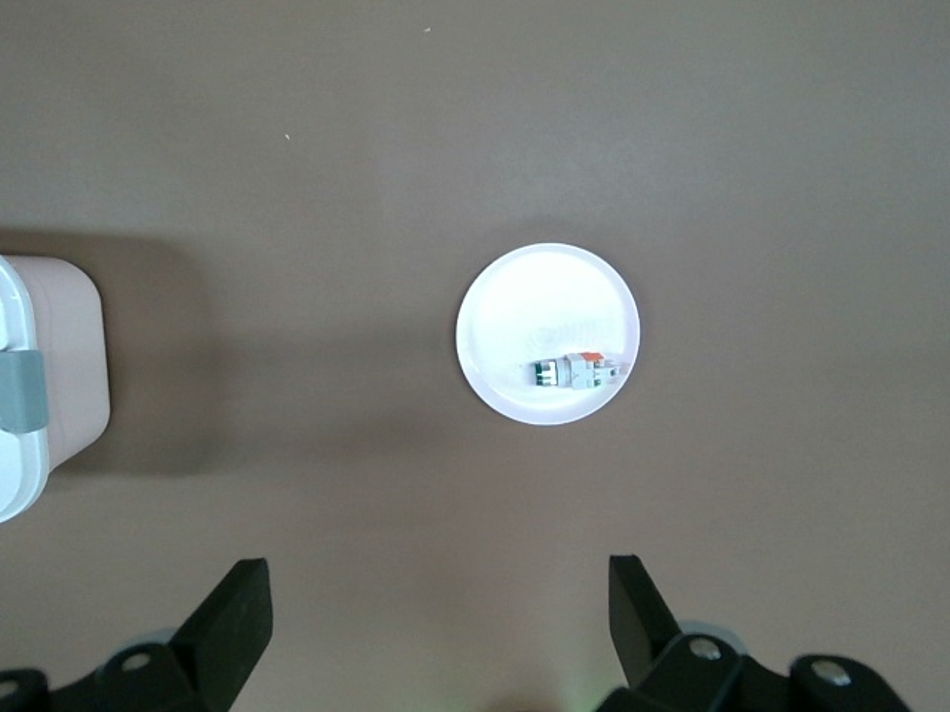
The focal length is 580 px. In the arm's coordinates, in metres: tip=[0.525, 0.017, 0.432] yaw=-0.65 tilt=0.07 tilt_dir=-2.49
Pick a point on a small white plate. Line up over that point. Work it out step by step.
Small white plate: pixel (549, 300)
Going straight down, the gripper lands at: (471, 340)
Offset right in the image ≈ 0.080 m
Offset up in the image ≈ 0.039 m
Image right, in the arm's axes = (cos(yaw), sin(yaw)) = (cos(-0.65), sin(-0.65)) = (0.796, -0.605)
Image up, in the arm's axes = (-sin(yaw), cos(yaw)) = (0.605, 0.796)
Move = offset right * image right + offset up * image up = 0.080 * (0.796, -0.605) + 0.039 * (0.605, 0.796) = (0.087, -0.017) m
New position = tip + move = (0.525, 0.017) + (0.087, -0.017) = (0.612, 0.000) m
Distance to move = sqrt(0.087^2 + (-0.017)^2) = 0.089 m
Lined up already (within 0.02 m)? 0.089 >= 0.02, so no
